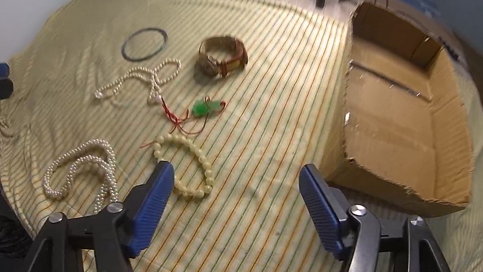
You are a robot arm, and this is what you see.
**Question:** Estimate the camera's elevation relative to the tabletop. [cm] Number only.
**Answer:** 19.5

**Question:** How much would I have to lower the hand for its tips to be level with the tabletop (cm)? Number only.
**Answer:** 6.7

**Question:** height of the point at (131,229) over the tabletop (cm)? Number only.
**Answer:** 11.8

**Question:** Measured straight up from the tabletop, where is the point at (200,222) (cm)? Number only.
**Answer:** 0.0

